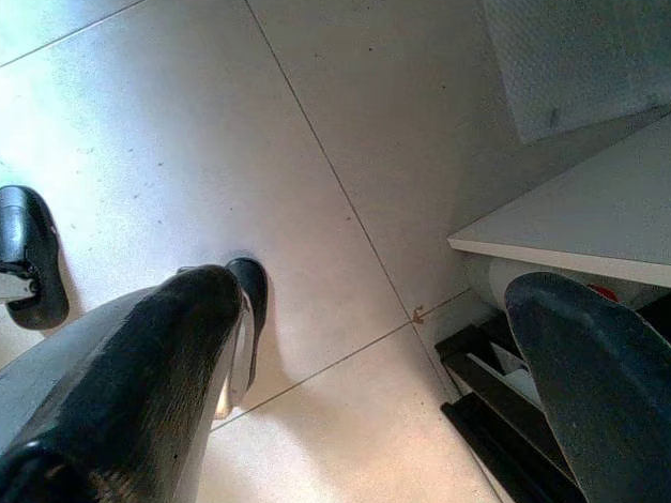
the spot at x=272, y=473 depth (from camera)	0.66 m
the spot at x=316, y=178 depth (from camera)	0.61 m
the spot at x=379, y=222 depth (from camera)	0.63 m
